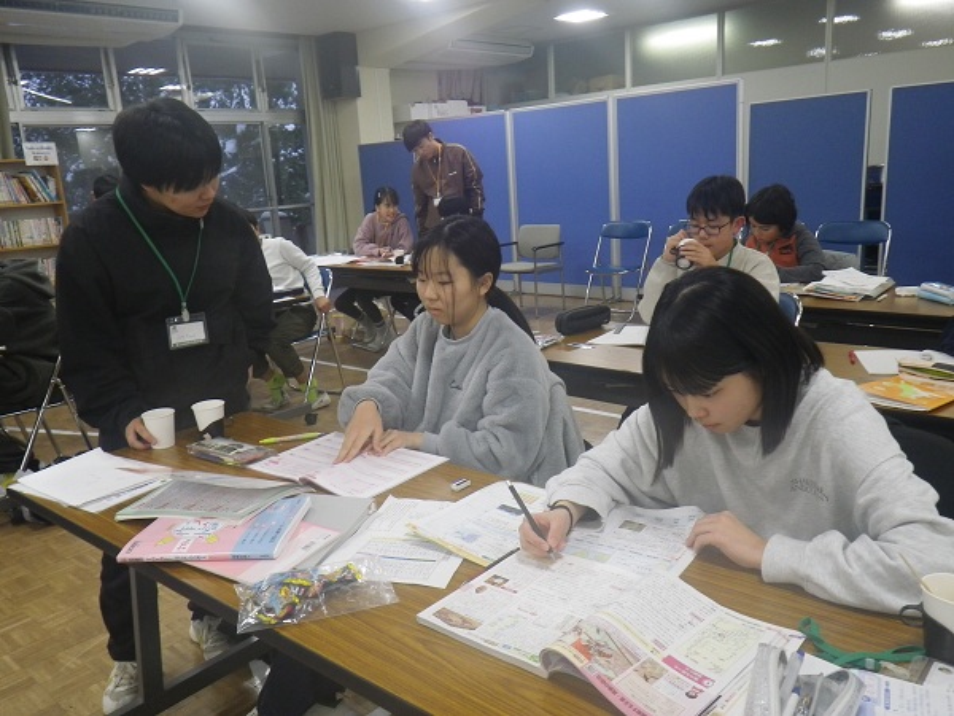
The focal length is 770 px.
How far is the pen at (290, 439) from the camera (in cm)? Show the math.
Edges: (258, 442), (322, 434)
Real size across the line of sight ≈ 15.0 cm
Apparent size = √((322 − 258)² + (442 − 434)²) = 64 px
Depth = focal length × real size / apparent size = 770 × 15.0 / 64 = 180.5 cm
